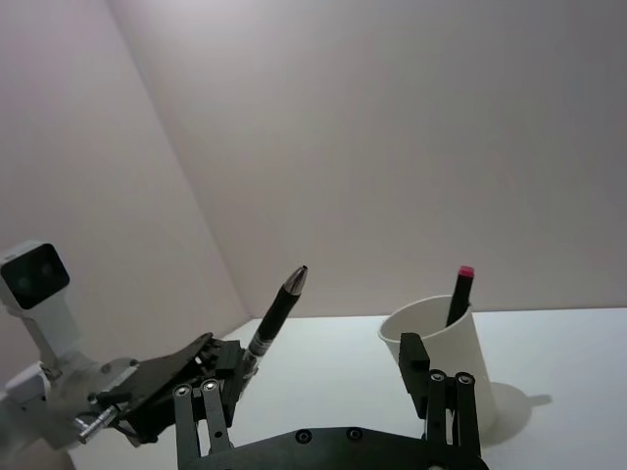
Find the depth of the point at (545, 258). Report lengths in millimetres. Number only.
464
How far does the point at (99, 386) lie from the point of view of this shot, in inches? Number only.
13.1
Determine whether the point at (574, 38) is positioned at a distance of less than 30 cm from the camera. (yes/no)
no
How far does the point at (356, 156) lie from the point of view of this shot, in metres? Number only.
0.603
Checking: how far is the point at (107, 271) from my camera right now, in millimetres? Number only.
747
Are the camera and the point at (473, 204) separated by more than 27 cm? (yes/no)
yes
